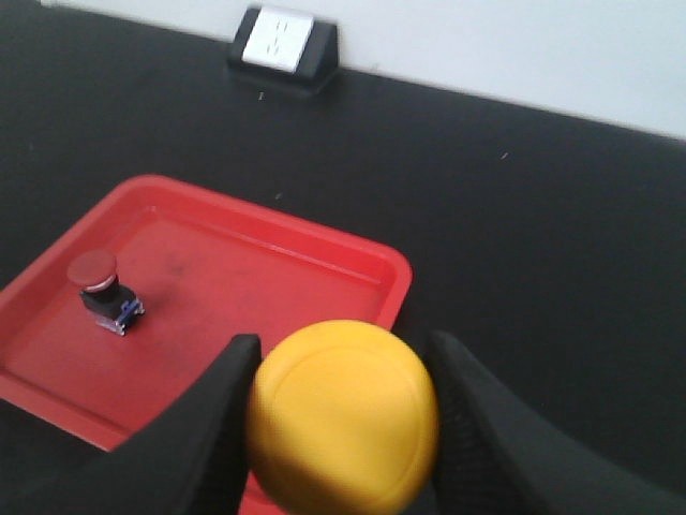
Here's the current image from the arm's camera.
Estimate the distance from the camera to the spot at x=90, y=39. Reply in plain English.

Somewhere near 35 inches.

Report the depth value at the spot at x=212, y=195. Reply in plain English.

Somewhere near 22 inches.

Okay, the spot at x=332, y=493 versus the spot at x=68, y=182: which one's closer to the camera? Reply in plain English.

The spot at x=332, y=493 is nearer.

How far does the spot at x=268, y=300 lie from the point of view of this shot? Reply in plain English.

It's 20 inches away.

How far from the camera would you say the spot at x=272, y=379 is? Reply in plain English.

About 4 inches.

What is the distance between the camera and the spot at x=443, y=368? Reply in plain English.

4 inches from the camera.

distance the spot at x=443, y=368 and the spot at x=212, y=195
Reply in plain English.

That's roughly 20 inches.

